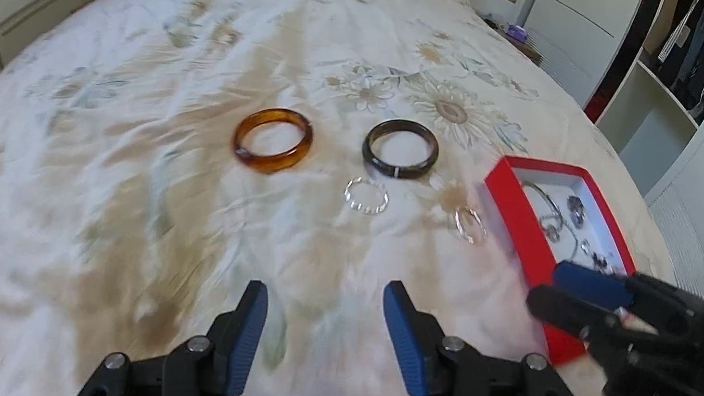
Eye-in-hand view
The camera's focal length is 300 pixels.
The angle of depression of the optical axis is 51 deg.
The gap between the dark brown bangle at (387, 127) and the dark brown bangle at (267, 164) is 5 cm.
